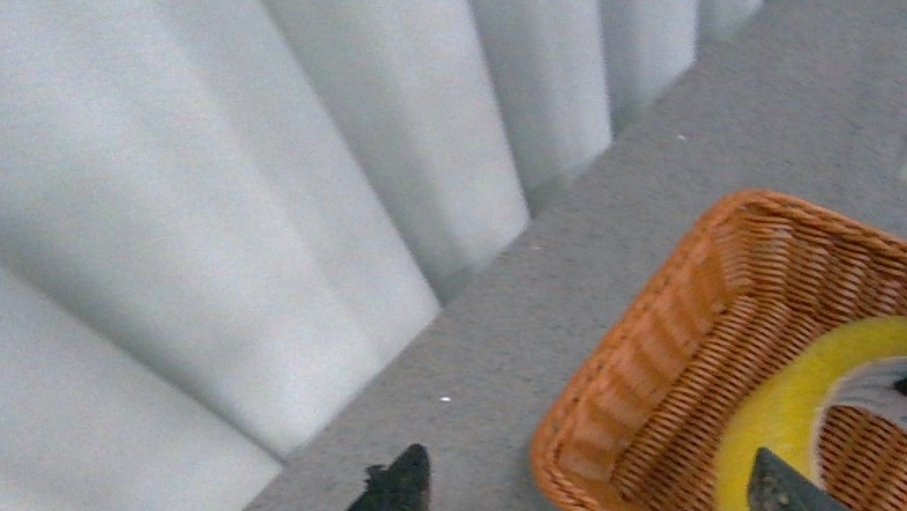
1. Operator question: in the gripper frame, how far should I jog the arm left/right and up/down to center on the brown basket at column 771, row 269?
Go 154 mm right and 98 mm down.
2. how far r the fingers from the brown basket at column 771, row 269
Close to 362 mm.
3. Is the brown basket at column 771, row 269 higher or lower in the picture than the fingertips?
The brown basket at column 771, row 269 is higher in the picture.
